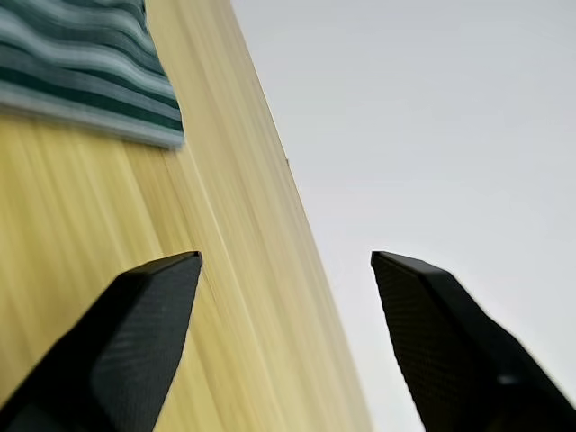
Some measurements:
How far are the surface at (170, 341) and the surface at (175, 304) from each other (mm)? 10 millimetres
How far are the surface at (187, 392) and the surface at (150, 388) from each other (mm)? 101 millimetres
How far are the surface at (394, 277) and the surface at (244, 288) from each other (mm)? 191 millimetres
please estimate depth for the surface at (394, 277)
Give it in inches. 3.3 inches
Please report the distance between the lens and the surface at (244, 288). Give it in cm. 25.5 centimetres
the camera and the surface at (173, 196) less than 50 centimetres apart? yes
